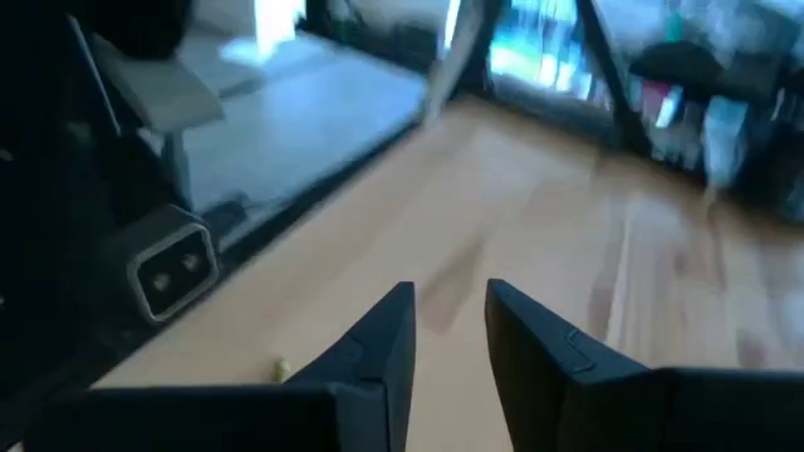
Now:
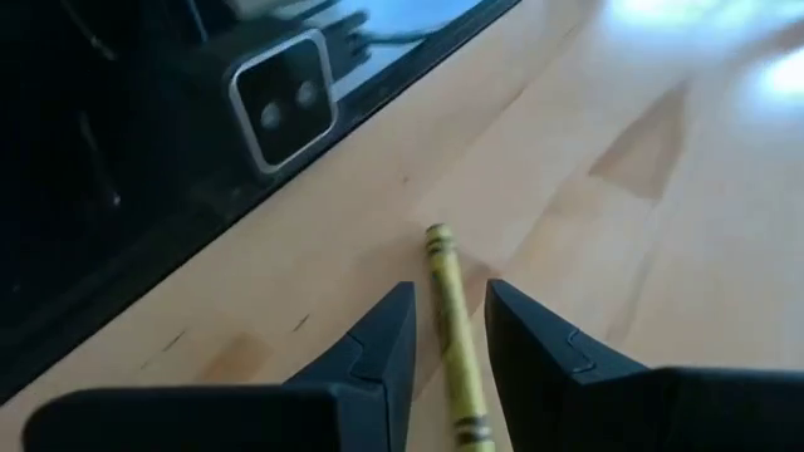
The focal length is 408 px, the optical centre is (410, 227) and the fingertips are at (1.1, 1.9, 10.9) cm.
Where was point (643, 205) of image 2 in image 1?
[439, 335]
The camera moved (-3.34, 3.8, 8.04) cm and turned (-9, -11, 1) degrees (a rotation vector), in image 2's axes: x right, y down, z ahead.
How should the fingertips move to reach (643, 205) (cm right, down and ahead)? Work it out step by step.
Same point in image 1: (439, 335)
Lens distortion: small
Corrected for the turn = (439, 335) rotated by (9, 11, -1) degrees = (519, 270)
Shift in x = 519 - 643 = -124 px
Pixels from centre = 519 - 410 = 109 px
Depth = (focal length × move right - pixels from centre × move ahead) / shift = (408 × (-3.34) - 109 × 8.04) / (-124) = (-1362.72 - 876.36) / (-124) = -2239.08 / (-124) = 18.1 cm
Right of the camera = (x - centre x) × depth / focal length = (643 - 410) × 18.1 / 408 = 10.3 cm
Down from the camera = (y - centre y) × depth / focal length = (205 - 227) × 18.1 / 408 = -1.0 cm
Offset = (right, down, depth) - fingertips = (10.3, -1.0, 18.1) - (1.1, 1.9, 10.9) = (9.2, -2.9, 7.2) cm
If I closed now, would that point be between the fingertips? no
